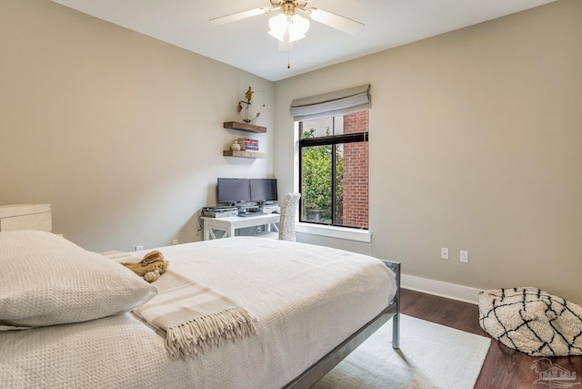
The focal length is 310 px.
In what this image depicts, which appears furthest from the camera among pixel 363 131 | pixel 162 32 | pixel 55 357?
pixel 363 131

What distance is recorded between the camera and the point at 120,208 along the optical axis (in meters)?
2.92

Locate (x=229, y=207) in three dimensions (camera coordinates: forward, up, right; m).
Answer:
(3.72, -0.15, -0.74)

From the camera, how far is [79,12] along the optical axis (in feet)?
8.59

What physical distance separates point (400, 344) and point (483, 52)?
2.59m

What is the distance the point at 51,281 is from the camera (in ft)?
2.68

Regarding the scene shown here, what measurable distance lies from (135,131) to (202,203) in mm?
1061

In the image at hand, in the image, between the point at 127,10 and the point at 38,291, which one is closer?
the point at 38,291

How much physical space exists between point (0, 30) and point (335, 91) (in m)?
3.06

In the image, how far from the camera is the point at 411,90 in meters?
3.19

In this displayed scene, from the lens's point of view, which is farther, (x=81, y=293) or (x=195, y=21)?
(x=195, y=21)

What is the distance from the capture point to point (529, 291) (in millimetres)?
2439

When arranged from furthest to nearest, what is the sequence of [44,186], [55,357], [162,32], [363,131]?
[363,131], [162,32], [44,186], [55,357]

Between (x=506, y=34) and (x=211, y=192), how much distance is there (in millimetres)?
3313

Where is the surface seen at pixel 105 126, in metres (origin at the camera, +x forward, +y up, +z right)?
(2.81, 0.62, -1.69)

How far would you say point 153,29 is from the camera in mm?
2941

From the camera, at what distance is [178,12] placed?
8.60ft

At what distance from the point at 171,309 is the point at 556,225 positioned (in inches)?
114

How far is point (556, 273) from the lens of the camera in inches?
97.5

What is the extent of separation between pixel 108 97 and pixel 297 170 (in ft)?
7.81

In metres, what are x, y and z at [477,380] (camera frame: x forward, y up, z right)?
(1.74, -1.05, 1.06)

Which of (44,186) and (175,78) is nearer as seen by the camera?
(44,186)

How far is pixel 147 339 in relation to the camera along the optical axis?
2.89ft
